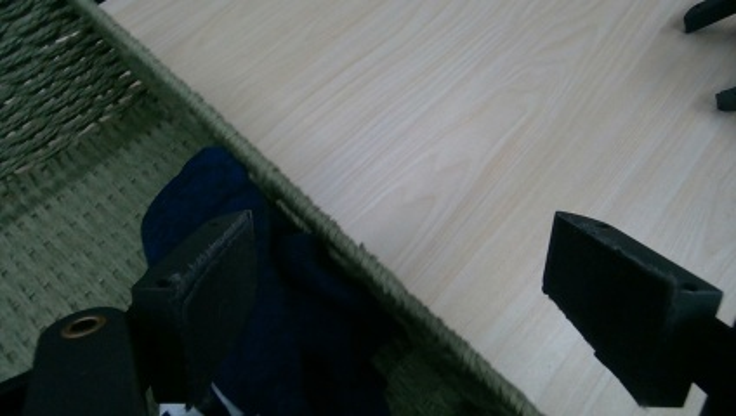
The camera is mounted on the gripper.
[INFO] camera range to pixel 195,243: 0.079 meters.
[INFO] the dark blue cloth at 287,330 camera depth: 0.134 meters.
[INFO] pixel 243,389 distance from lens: 0.124 meters.
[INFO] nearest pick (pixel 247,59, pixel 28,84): Pixel 28,84.
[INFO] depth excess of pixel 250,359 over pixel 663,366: 0.060 meters.
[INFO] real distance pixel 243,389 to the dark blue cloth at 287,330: 0.023 meters.
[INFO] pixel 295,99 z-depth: 0.314 meters.
